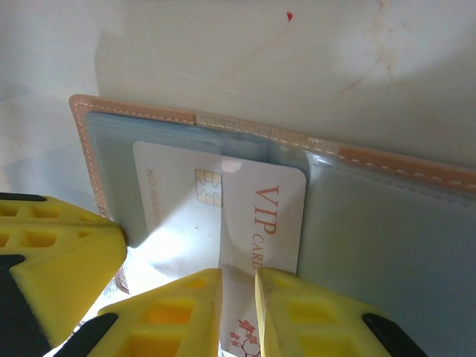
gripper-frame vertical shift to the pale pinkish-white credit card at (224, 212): 22 mm up.
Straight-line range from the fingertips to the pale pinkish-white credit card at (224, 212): 24 mm.
